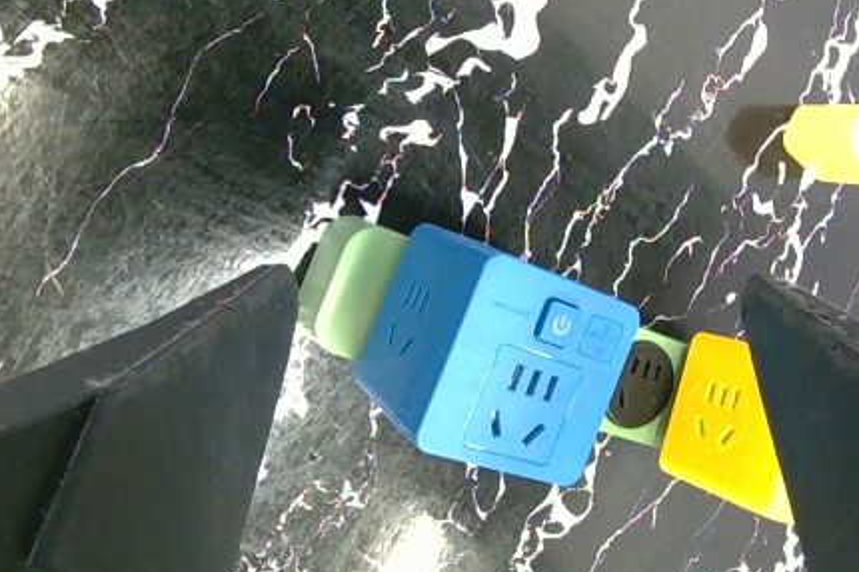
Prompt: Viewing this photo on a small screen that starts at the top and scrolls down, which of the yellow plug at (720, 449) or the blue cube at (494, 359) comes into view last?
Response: The yellow plug

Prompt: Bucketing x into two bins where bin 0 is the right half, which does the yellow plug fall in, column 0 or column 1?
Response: Column 0

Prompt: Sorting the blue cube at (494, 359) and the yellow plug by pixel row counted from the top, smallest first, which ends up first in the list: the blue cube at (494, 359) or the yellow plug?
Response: The blue cube

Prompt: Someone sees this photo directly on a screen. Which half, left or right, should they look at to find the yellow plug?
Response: Right

